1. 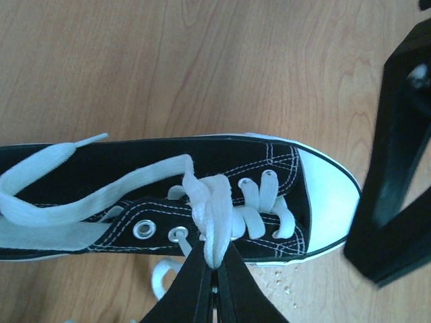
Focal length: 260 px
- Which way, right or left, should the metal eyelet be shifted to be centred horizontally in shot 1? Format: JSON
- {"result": "right"}
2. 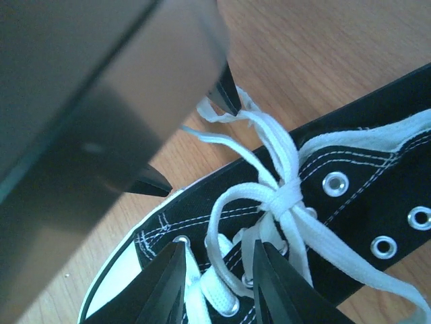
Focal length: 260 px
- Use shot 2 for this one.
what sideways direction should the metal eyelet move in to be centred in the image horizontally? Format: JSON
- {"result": "left"}
